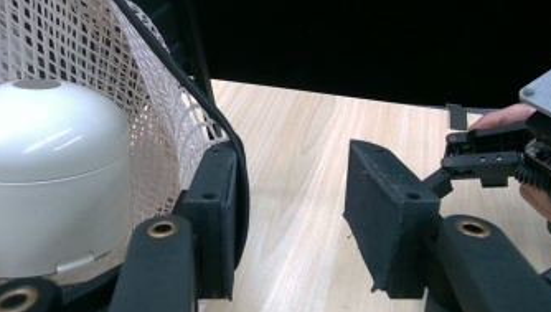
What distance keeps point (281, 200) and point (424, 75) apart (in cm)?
56.6

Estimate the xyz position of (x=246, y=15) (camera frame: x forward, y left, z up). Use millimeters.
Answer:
(790, 65, 315)

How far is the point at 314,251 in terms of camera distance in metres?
0.35

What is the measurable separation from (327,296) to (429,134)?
25.4 cm

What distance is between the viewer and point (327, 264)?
33.9 centimetres

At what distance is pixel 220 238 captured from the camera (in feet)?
0.25

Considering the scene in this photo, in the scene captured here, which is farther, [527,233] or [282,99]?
[282,99]

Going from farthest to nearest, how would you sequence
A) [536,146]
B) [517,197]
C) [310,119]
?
[310,119] > [517,197] > [536,146]

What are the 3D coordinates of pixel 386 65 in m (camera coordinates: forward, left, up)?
(0.802, -0.249, 0.204)

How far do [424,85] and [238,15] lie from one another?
0.45m

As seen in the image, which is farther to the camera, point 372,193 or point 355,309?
point 355,309

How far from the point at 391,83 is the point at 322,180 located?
509 mm

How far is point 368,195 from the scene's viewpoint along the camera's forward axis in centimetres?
9.0

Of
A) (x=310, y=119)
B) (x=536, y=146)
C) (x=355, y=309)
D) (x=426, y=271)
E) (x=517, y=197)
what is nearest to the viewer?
(x=426, y=271)

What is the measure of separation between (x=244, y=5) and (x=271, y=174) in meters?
0.50

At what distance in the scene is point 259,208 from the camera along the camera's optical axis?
38.7cm

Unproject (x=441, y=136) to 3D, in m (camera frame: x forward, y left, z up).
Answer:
(0.456, -0.209, 0.025)

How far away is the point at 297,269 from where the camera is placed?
337 mm

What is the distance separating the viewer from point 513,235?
1.170 feet

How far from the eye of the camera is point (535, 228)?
1.184 ft

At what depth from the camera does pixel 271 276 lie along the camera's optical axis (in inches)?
13.13

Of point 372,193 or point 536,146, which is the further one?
point 536,146

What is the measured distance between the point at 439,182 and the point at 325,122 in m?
0.22
